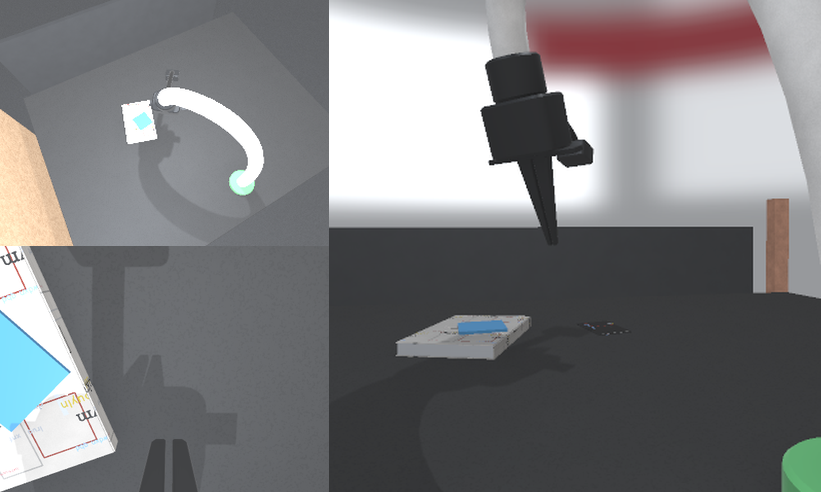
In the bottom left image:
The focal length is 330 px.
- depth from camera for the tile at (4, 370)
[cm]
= 23.0
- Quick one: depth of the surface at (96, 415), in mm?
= 244
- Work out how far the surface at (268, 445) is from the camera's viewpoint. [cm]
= 27.1
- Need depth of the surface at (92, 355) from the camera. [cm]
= 24.8
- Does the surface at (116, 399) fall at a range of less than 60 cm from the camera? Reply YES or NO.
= YES
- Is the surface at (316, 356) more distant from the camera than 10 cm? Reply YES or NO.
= YES
